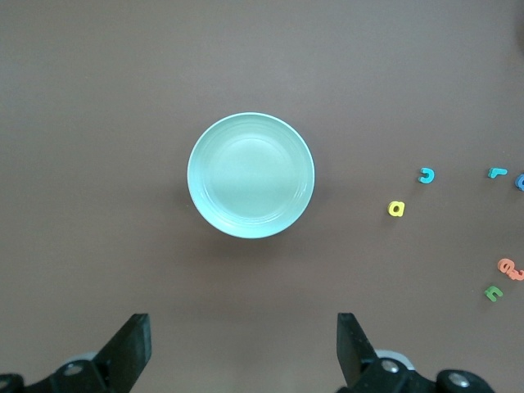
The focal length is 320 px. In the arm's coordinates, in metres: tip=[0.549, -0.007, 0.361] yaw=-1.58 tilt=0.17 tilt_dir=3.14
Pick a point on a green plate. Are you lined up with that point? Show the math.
Green plate: pixel (251, 168)
Going straight down, the gripper lands at: (257, 181)
Offset right in the picture ~ -0.008 m
Offset up in the picture ~ 0.022 m
Picture right, in the arm's axes = (cos(yaw), sin(yaw)) = (cos(-1.58), sin(-1.58)) = (-0.009, -1.000)
Picture up, in the arm's axes = (-sin(yaw), cos(yaw)) = (1.000, -0.009)
Move = offset right * picture right + offset up * picture up = -0.008 * (-0.009, -1.000) + 0.022 * (1.000, -0.009) = (0.022, 0.008) m
Target = tip + move = (0.549, -0.007) + (0.022, 0.008) = (0.571, 0.001) m
Length of the move = sqrt(0.022**2 + 0.008**2) = 0.023 m
Lined up (within 0.02 m)? 0.023 >= 0.02, so no
